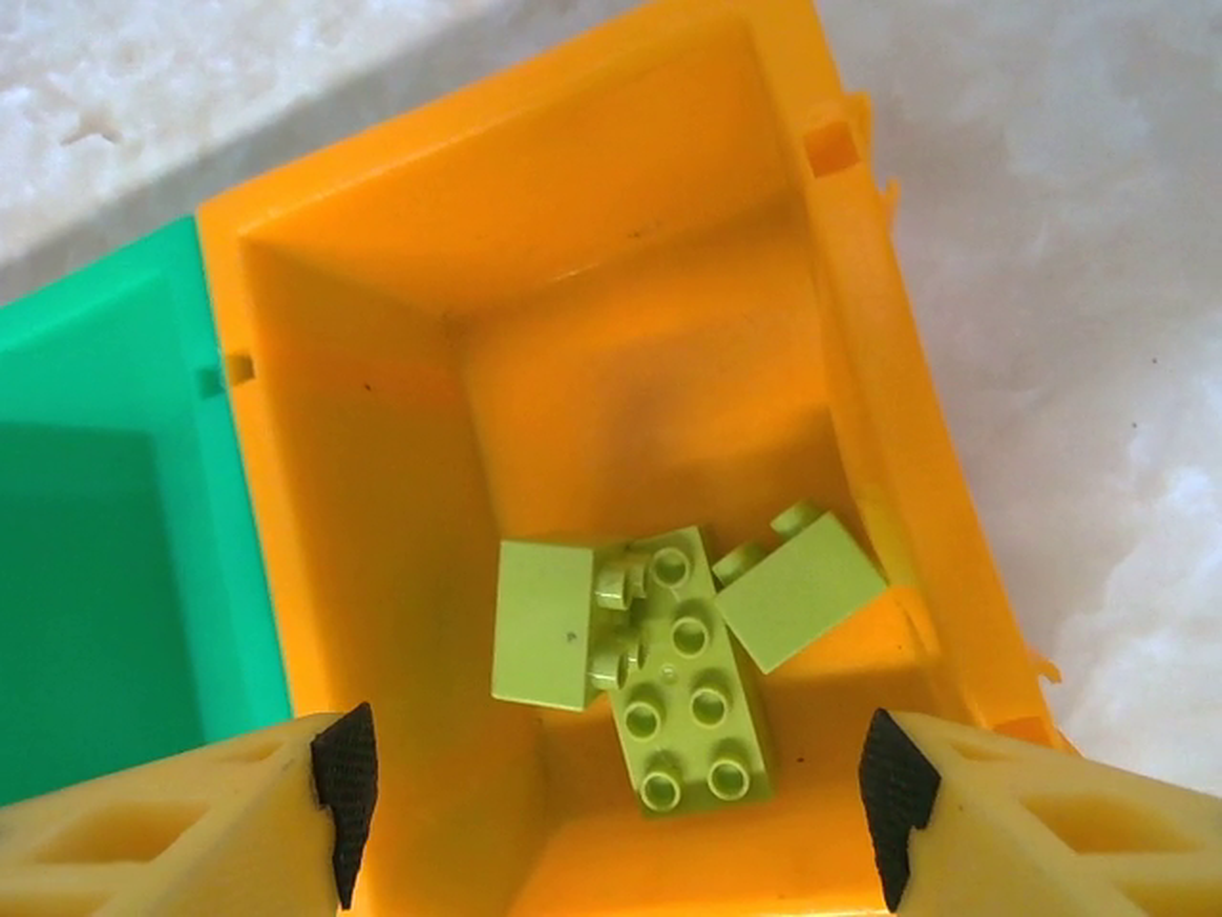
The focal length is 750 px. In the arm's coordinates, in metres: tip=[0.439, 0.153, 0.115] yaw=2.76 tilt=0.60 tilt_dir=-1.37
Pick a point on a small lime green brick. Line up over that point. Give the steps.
Small lime green brick: pixel (783, 600)
Going straight down, the gripper lands at: (727, 646)
Gap right in the picture ≈ 0.011 m
Gap up in the picture ≈ 0.010 m
Picture right, in the arm's axes = (cos(yaw), sin(yaw)) = (cos(2.76), sin(2.76)) = (-0.928, 0.372)
Picture up, in the arm's axes = (-sin(yaw), cos(yaw)) = (-0.372, -0.928)
Move = gap right × picture right + gap up × picture up = 0.011 × (-0.928, 0.372) + 0.010 × (-0.372, -0.928) = (-0.014, -0.005) m
Target = tip + move = (0.439, 0.153) + (-0.014, -0.005) = (0.425, 0.148) m
Distance to move = √((-0.014)² + (-0.005)²) = 0.015 m
Lined up to begin with (within 0.02 m)? 0.015 < 0.02, so yes
